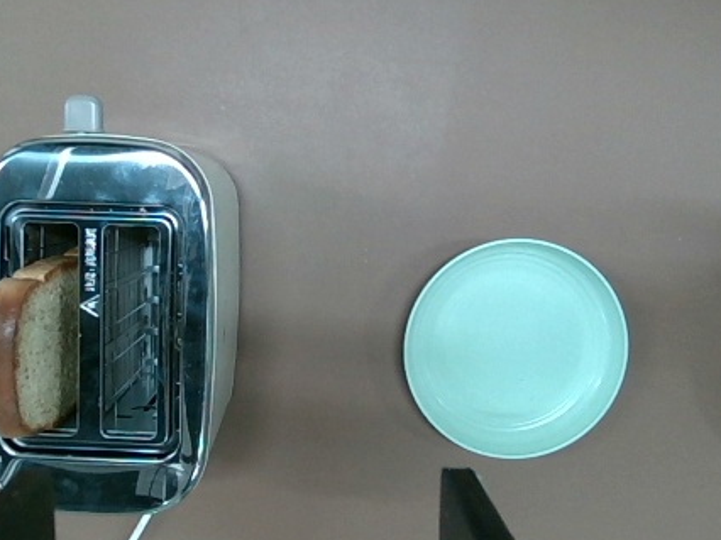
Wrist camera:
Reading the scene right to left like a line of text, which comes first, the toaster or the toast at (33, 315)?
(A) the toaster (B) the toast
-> (A) the toaster
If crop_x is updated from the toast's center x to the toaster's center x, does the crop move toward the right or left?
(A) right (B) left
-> (A) right
